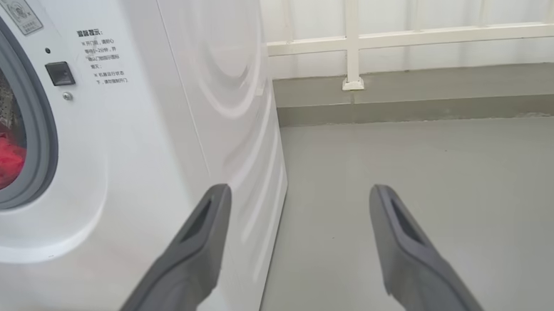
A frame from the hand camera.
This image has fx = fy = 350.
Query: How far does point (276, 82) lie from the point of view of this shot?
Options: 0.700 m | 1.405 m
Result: 1.405 m
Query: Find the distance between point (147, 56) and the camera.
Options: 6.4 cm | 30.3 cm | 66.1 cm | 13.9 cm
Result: 30.3 cm
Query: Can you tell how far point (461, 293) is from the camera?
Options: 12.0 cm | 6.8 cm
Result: 6.8 cm
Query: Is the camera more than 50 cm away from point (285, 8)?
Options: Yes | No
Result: Yes
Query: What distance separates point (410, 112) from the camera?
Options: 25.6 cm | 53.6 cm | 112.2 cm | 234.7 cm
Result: 112.2 cm
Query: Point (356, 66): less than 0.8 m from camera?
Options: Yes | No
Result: No
